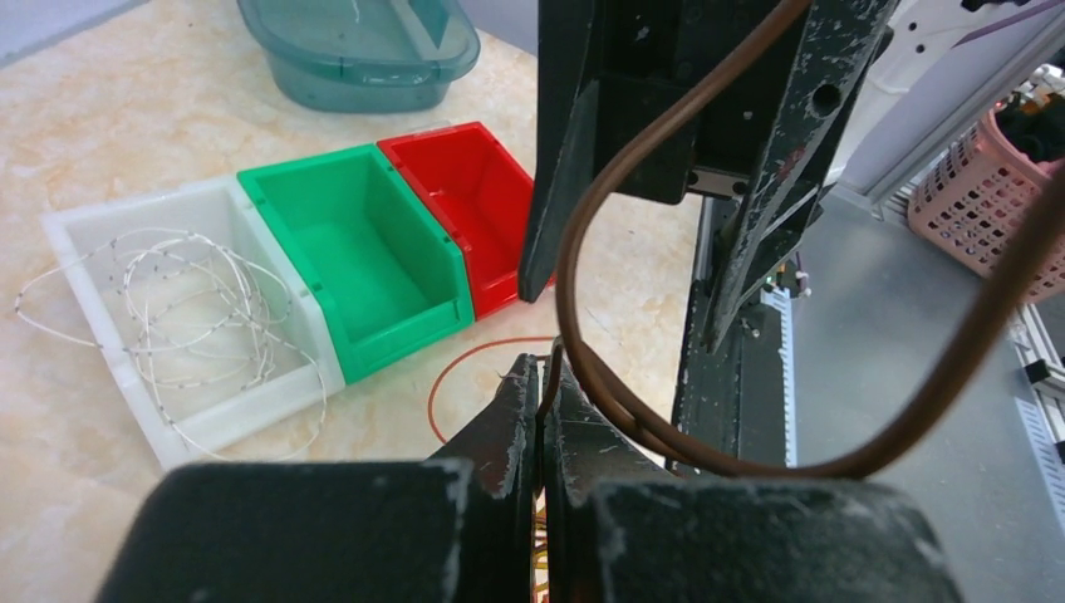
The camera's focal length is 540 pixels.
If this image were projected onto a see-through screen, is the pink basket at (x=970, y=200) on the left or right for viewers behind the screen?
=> left
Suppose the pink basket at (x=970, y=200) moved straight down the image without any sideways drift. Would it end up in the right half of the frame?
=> yes
